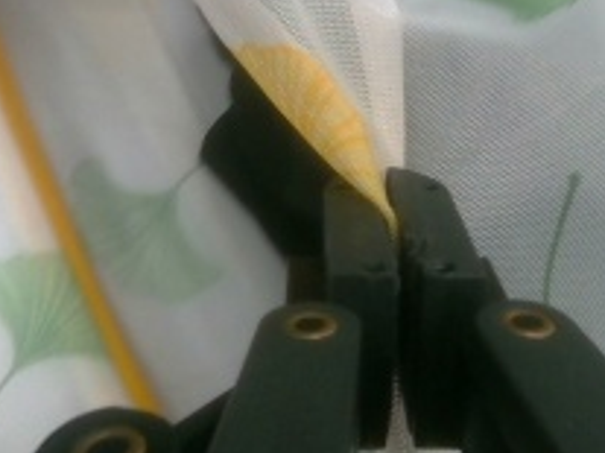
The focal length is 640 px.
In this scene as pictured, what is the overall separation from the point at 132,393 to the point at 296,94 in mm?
102

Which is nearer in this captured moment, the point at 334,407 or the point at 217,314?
the point at 334,407

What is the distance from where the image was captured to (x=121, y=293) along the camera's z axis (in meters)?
0.18

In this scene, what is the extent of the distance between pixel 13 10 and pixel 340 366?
0.20m

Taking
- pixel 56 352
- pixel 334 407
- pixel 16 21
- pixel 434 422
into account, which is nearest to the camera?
pixel 334 407

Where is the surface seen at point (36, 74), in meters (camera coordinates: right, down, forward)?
(-0.085, -0.049, 0.202)

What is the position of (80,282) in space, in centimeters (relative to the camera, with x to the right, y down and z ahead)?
(-6.2, 1.5, 18.2)

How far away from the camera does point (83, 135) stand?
199 mm

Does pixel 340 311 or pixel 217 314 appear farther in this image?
pixel 217 314

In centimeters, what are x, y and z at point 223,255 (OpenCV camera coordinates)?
(-2.4, 0.9, 19.9)

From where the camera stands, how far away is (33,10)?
0.692ft

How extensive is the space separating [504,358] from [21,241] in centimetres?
15.3

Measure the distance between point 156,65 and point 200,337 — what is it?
3.75 inches

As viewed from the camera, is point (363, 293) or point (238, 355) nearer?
point (363, 293)

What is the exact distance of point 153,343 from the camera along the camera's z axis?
182mm

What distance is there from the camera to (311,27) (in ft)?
0.41

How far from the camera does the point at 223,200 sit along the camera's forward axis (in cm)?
20.6

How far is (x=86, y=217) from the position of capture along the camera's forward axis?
189 mm

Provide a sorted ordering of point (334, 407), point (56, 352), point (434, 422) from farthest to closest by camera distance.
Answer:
point (56, 352), point (434, 422), point (334, 407)

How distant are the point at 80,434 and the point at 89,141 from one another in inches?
6.00

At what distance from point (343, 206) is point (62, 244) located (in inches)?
4.56

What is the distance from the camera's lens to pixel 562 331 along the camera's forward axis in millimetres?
68

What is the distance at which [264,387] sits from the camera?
0.06 metres
